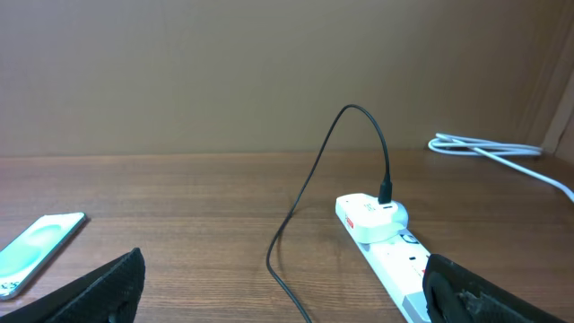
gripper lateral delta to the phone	0.32 m left.
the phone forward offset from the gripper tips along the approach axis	0.21 m.
